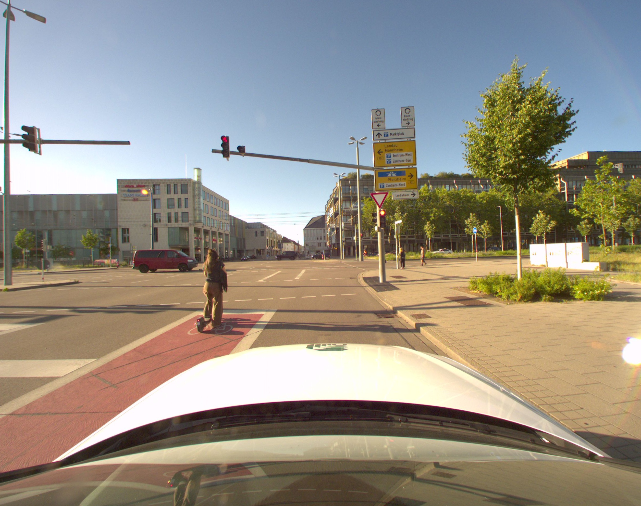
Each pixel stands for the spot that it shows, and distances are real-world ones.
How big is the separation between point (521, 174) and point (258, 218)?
33.4 meters

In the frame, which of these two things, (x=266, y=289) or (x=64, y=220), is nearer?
(x=266, y=289)

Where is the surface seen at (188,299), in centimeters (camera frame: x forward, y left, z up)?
(810, 425, -149)

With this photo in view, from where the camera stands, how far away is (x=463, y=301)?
21.2 feet

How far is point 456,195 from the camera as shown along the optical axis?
54.1m

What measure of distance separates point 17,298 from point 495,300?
1551 centimetres

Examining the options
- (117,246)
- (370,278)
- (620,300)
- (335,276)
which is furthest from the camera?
(117,246)

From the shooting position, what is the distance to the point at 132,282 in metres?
13.9

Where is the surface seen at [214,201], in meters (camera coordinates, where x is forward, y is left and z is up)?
(75.43, 32.20, 15.48)

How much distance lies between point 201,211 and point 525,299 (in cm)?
6816

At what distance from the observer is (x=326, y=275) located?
48.6 ft

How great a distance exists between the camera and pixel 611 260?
51.8ft

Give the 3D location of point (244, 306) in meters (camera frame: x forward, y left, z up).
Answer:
(7.03, 2.12, -1.49)

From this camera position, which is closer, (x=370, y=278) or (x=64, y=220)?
(x=370, y=278)

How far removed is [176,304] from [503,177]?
10611mm

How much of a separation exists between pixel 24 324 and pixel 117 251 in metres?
66.6

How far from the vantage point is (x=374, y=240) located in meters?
66.0

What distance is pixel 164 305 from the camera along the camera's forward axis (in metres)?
7.28

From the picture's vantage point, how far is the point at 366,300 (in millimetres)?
7486

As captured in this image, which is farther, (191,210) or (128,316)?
(191,210)

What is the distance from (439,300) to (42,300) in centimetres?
1259

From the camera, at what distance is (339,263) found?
25.8m

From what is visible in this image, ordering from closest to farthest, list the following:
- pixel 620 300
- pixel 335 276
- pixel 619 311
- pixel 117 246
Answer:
pixel 619 311
pixel 620 300
pixel 335 276
pixel 117 246
